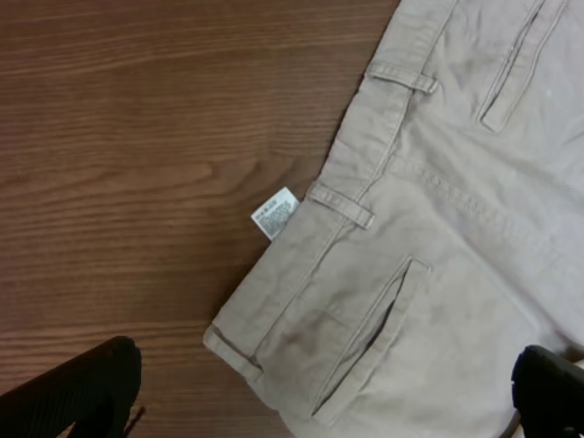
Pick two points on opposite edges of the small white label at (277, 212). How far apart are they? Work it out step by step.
Real size ≈ 3.7 cm
Edges: (260, 228), (294, 198)
Apparent size = √((294 - 260)² + (228 - 198)²) = 45 px
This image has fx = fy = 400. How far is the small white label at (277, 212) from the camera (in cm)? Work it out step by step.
Depth = focal length × real size / apparent size = 400 × 3.7 / 45 = 32.9 cm
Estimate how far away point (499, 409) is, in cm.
31.2
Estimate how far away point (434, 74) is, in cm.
31.5
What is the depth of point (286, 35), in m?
0.316
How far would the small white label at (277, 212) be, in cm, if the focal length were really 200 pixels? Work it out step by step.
Depth = focal length × real size / apparent size = 200 × 3.7 / 45 = 16.4 cm
